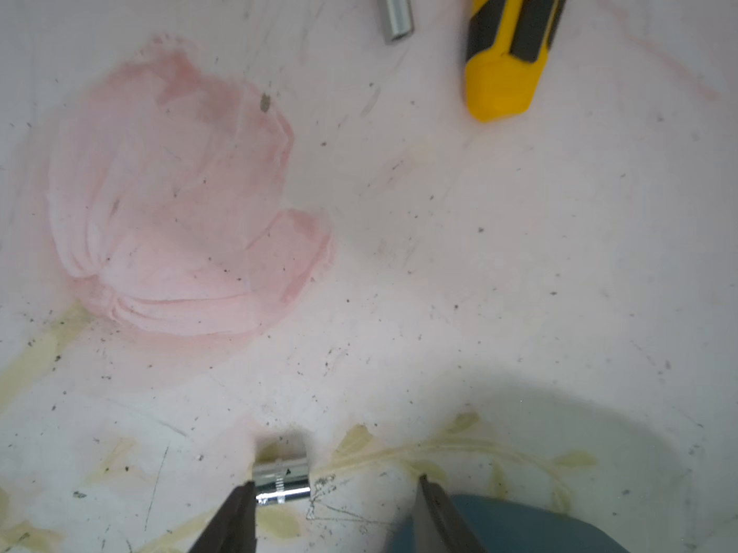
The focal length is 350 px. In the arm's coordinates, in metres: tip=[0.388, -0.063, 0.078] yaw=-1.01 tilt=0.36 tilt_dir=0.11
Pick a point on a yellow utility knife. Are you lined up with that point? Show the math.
Yellow utility knife: pixel (510, 54)
Where the gripper would land: (312, 395)
Offset right in the image: about 0.077 m
Offset up in the image: about 0.134 m
Image right, in the arm's axes = (cos(yaw), sin(yaw)) = (cos(-1.01), sin(-1.01)) = (0.532, -0.847)
Image up, in the arm's axes = (-sin(yaw), cos(yaw)) = (0.847, 0.532)
Move = offset right * image right + offset up * image up = 0.077 * (0.532, -0.847) + 0.134 * (0.847, 0.532) = (0.154, 0.006) m
Goal = tip + move = (0.388, -0.063) + (0.154, 0.006) = (0.542, -0.057) m
Distance to move = sqrt(0.154^2 + 0.006^2) = 0.154 m
Lined up (within 0.02 m)? 0.154 >= 0.02, so no
